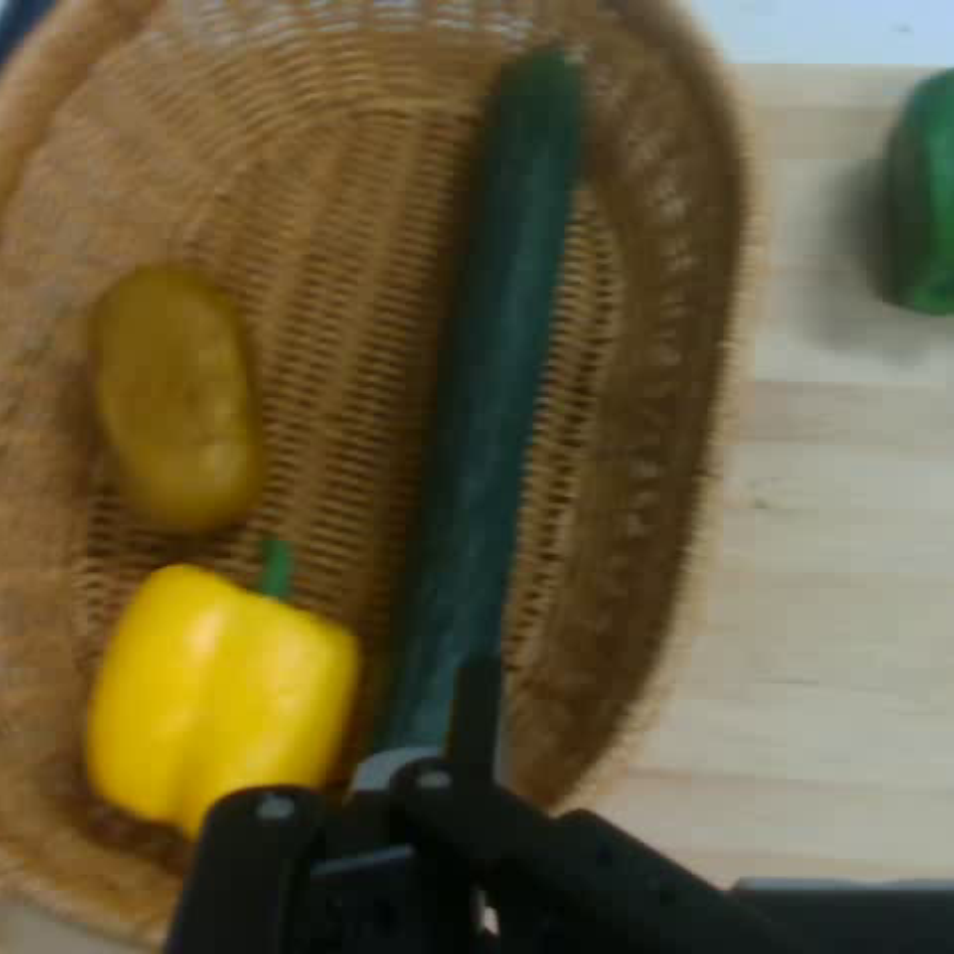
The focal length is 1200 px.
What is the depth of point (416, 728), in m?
0.353
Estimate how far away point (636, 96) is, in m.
0.434
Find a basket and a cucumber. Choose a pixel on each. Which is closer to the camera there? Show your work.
Basket: at (271, 144), depth: about 46.3 cm
Cucumber: at (452, 591), depth: about 36.7 cm
Depths: 36.7 < 46.3
Closer: cucumber
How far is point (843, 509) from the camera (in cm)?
42.0
